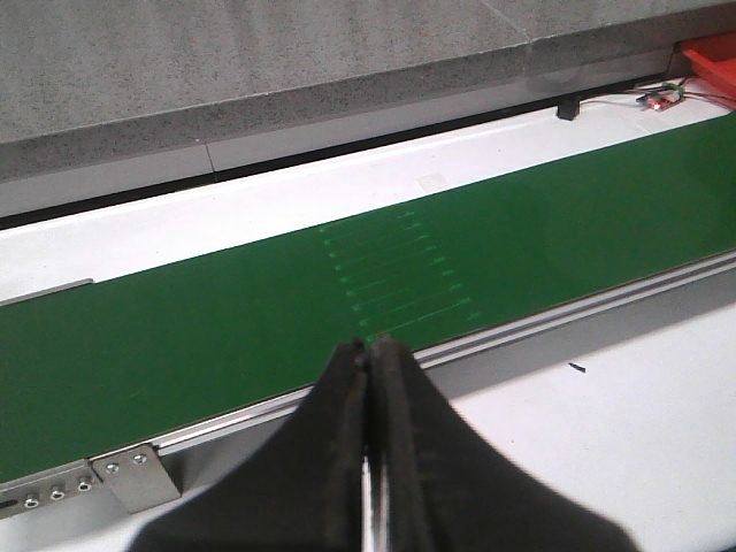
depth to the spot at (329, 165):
644 mm.
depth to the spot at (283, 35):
681 mm.
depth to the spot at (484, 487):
68 mm.
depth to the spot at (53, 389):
362 mm.
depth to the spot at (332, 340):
375 mm.
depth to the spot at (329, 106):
604 mm.
